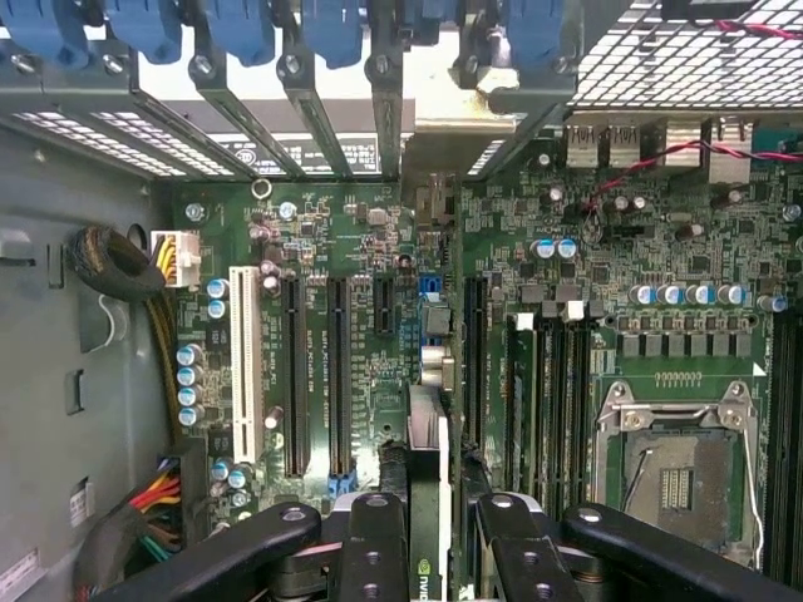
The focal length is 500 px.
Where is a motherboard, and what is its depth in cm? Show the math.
Pixel: (590, 332)
Opposite edges: (179, 317), (771, 364)
Apparent span = sqrt((771 - 179)^2 + (364 - 317)^2) = 594 px
Actual span ≈ 27.4 cm
Distance from the camera = focal length * actual span / apparent span = 500 * 27.4 / 594 = 23.1 cm
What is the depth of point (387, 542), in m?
0.088
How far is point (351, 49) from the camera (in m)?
0.105
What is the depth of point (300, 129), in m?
0.148
